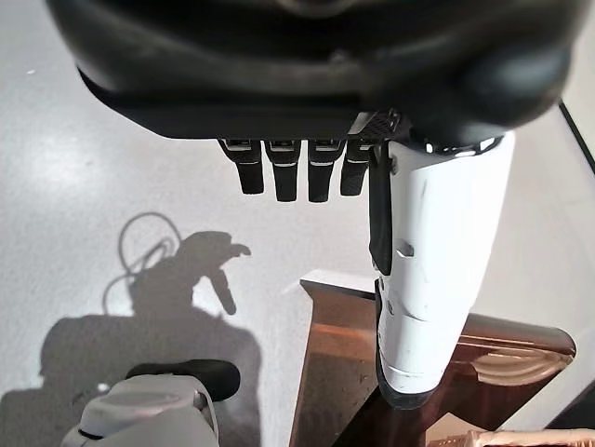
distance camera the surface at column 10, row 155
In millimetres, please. Approximately 518 mm.
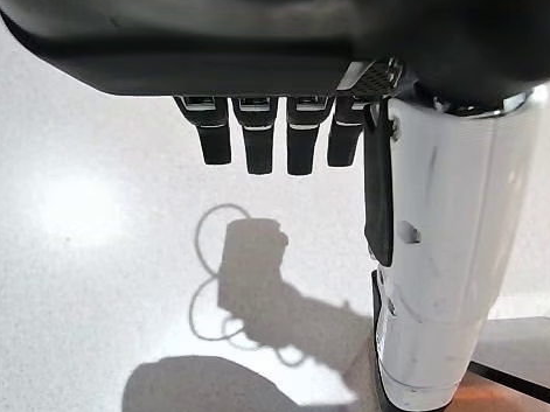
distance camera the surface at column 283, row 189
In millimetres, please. Approximately 615 mm.
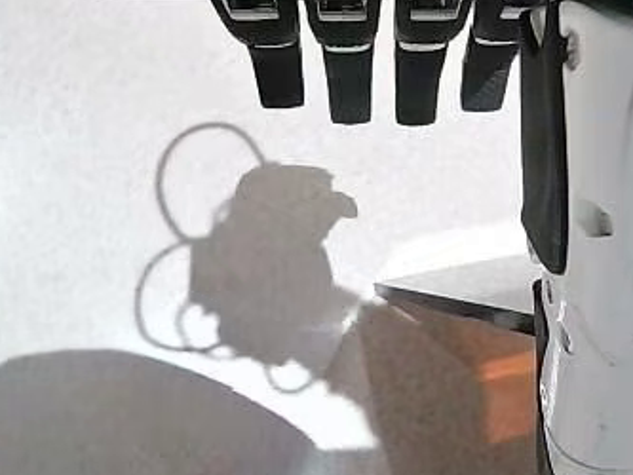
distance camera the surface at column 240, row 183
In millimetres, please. Approximately 561 mm.
